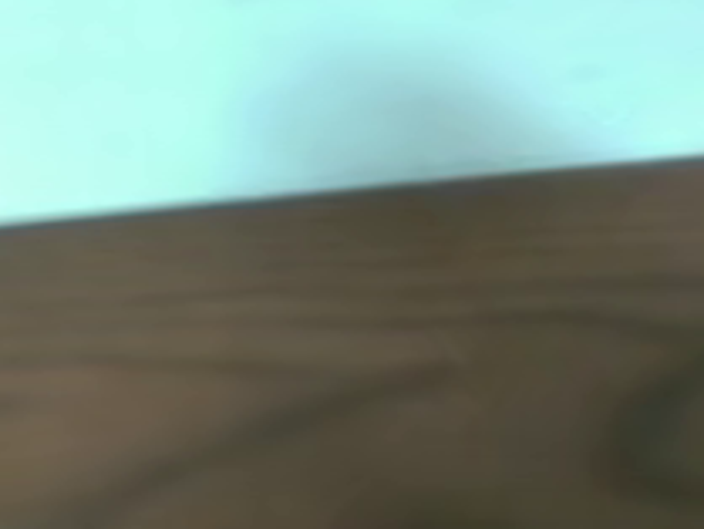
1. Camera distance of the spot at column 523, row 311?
I'd estimate 11.3 in.
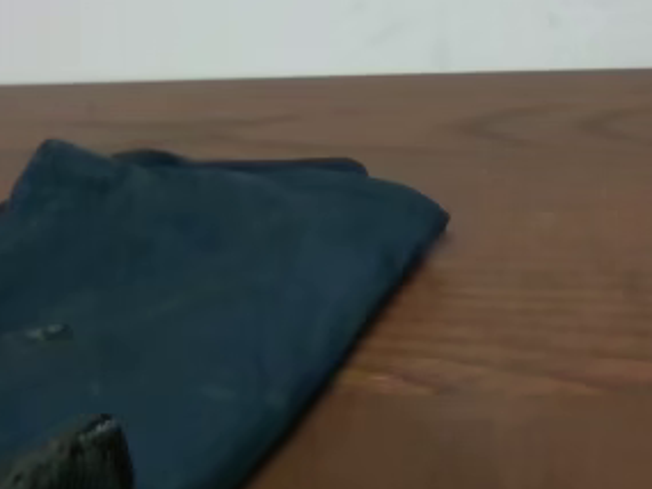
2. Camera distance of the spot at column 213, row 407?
I'd estimate 11.2 in.
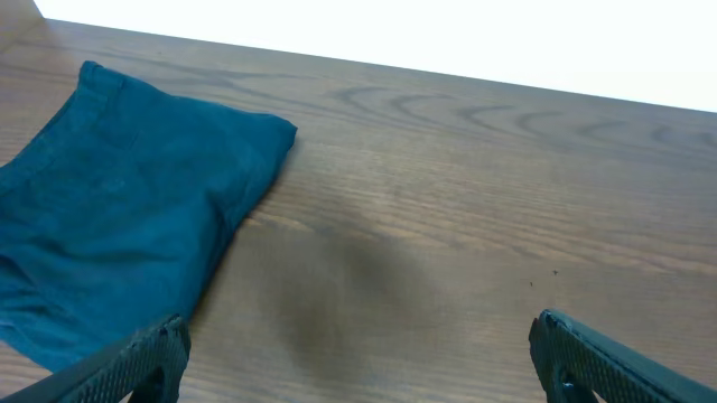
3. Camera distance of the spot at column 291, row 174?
I'd estimate 18.6 in.
